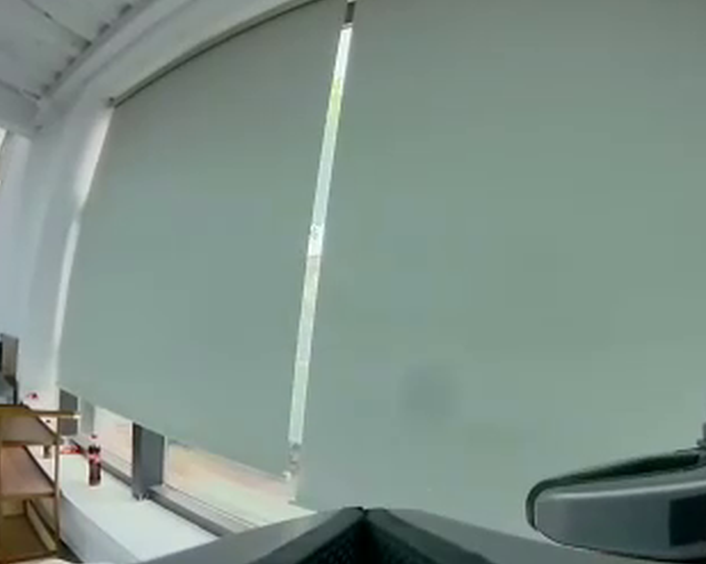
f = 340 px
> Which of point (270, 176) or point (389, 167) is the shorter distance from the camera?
Point (389, 167).
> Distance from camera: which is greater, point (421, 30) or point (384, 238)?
Point (421, 30).
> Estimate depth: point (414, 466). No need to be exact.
713 mm.
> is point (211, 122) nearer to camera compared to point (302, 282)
No.
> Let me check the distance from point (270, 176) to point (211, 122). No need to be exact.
517 mm.
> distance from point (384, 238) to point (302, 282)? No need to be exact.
259 mm.
